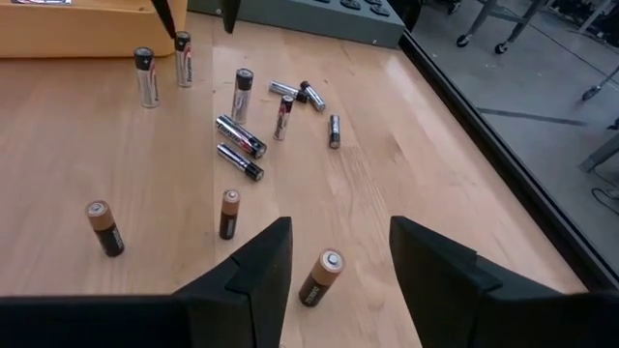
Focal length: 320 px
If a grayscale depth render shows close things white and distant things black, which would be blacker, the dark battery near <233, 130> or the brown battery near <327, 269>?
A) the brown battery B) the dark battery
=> B)
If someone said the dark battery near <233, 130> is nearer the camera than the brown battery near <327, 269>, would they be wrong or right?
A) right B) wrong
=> B)
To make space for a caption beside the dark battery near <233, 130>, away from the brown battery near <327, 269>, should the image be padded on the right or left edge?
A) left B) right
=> A)
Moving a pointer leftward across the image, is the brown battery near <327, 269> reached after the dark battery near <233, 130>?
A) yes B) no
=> B)
